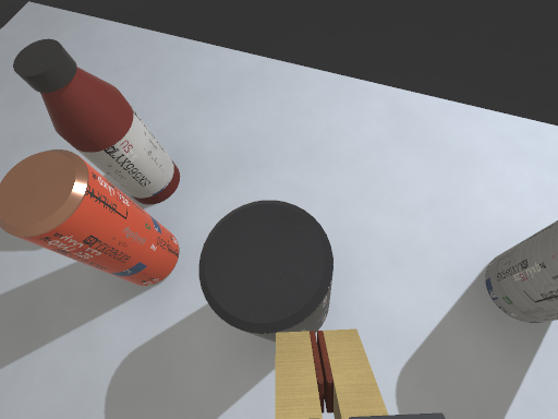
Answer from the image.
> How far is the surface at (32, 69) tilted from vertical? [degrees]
89°
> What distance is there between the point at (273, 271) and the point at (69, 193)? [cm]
11.4 cm
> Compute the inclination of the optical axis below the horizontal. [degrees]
65°
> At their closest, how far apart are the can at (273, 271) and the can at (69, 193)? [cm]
6.8 cm
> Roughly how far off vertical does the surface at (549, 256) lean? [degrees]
0°
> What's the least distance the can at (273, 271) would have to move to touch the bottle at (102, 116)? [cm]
11.8 cm
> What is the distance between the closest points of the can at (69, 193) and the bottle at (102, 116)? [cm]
2.6 cm
